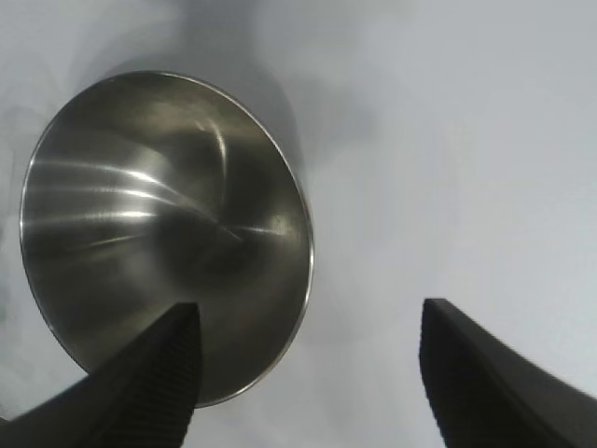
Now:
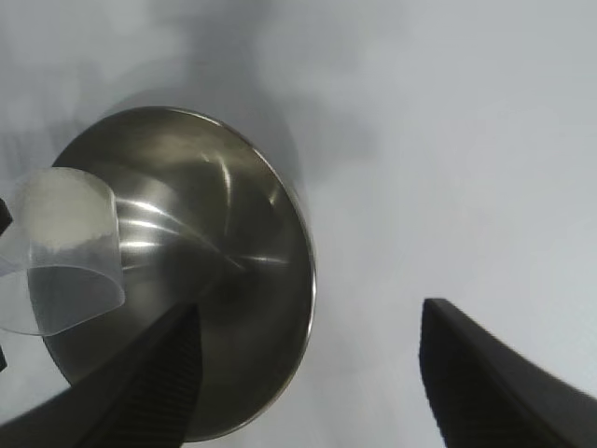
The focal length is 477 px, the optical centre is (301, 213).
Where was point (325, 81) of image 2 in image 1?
[323, 47]
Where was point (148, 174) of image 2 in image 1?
[142, 142]
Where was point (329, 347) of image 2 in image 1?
[326, 317]
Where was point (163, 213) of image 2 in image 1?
[158, 183]
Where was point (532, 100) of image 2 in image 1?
[535, 67]
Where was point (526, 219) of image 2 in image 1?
[526, 190]
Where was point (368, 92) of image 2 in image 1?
[368, 59]
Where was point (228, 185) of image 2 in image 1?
[223, 155]
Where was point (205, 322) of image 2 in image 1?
[202, 293]
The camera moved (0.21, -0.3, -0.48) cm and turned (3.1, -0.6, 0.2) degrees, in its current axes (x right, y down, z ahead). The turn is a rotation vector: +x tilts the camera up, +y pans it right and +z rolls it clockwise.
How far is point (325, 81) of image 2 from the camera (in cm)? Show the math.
In image 1: (323, 47)
Lens distortion: small
Without the rotation = (323, 47) rotated by (-3.1, 0.6, -0.2) degrees = (327, 75)
Parallax in y = 75 - 81 = -6 px, too small to triangulate
Depth by eye: about 37.1 cm
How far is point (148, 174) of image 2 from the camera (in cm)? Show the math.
In image 1: (142, 142)
Lens distortion: small
Without the rotation = (142, 142) rotated by (-3.1, 0.6, -0.2) degrees = (148, 169)
Parallax in y = 169 - 174 = -5 px, too small to triangulate
Depth by eye: about 37.6 cm
